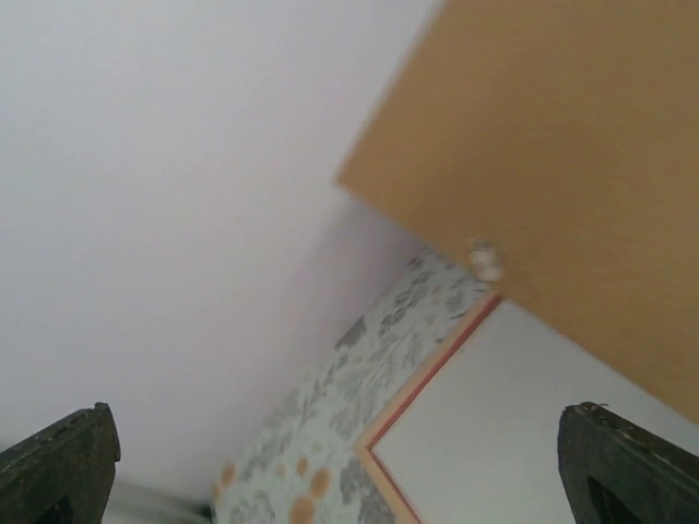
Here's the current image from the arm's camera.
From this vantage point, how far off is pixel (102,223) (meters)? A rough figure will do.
about 0.45 meters
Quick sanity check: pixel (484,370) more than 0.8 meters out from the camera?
nope
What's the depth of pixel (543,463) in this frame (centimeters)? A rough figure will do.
about 40 centimeters
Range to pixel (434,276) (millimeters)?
about 595 millimeters
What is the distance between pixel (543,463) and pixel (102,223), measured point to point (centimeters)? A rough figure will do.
about 46 centimeters
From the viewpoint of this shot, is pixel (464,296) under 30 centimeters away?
nope
